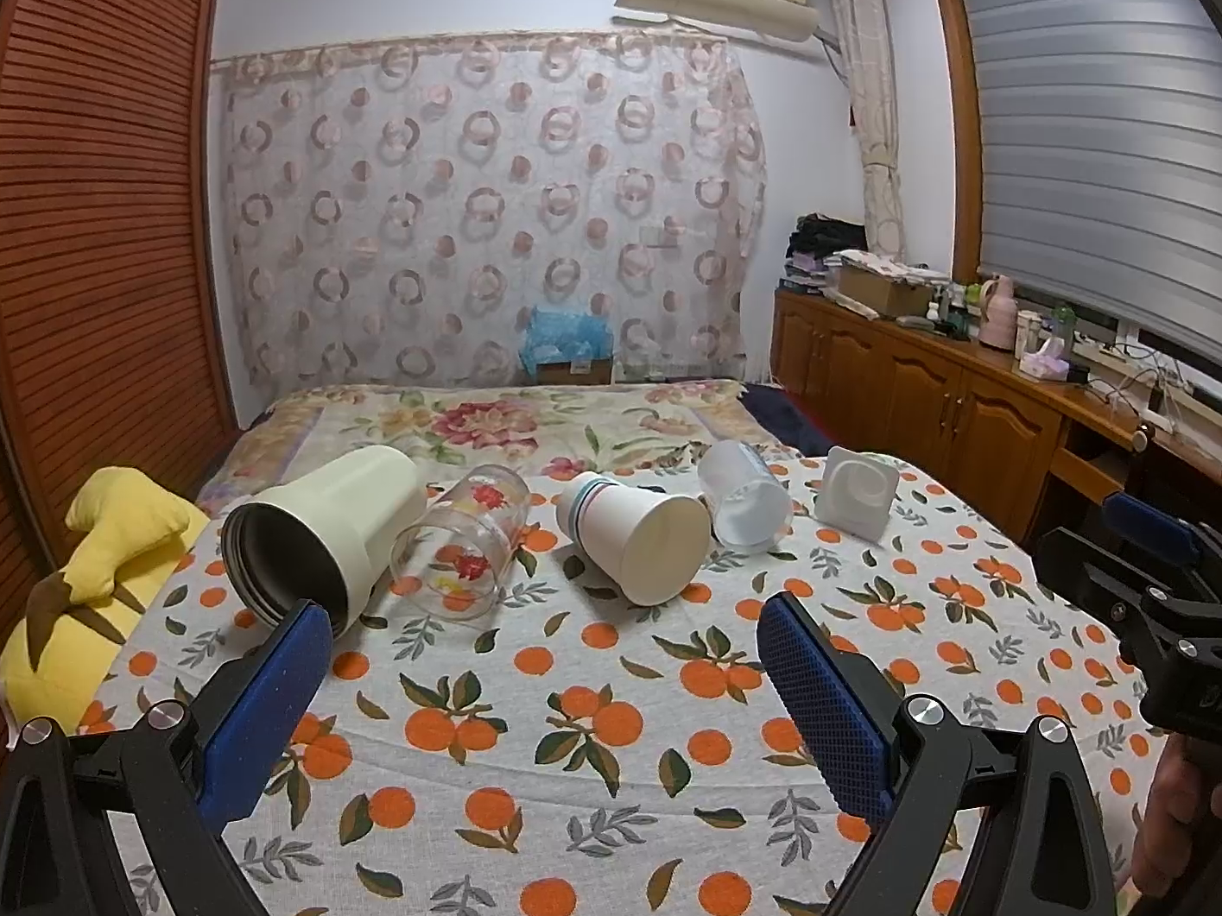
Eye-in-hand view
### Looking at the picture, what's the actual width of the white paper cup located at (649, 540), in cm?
About 5.8cm.

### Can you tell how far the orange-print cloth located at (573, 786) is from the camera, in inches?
7.8in or so.

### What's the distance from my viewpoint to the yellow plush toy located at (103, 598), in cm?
It's about 39.1cm away.

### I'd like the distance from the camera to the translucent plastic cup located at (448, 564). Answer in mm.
The camera is 349mm from the translucent plastic cup located at (448, 564).

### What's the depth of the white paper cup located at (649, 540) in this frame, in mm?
Somewhere near 294mm.

